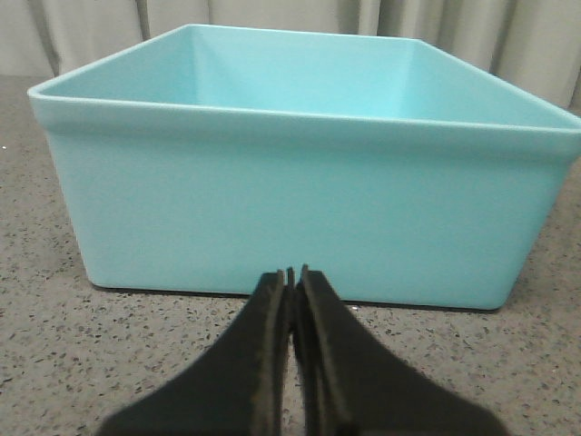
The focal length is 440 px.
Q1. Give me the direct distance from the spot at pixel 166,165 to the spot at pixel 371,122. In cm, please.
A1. about 8.8 cm

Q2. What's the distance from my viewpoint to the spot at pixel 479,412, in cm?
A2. about 6.0 cm

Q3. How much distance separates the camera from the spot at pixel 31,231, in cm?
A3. about 27.8 cm

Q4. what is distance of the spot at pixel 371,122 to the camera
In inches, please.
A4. about 7.1 in

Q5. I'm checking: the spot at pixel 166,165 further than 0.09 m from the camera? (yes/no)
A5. yes

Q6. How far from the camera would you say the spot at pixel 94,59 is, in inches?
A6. about 25.0 in

